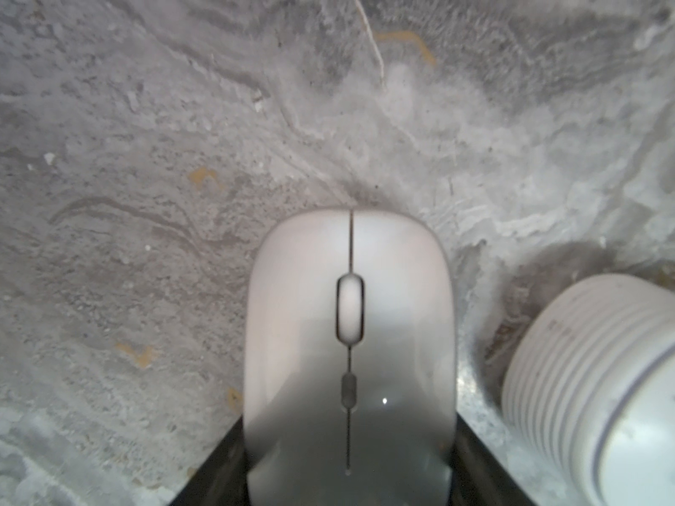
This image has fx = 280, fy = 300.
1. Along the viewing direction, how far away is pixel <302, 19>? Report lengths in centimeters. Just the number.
8.4
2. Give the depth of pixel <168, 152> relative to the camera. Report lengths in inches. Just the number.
3.6
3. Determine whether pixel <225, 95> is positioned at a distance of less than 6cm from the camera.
no
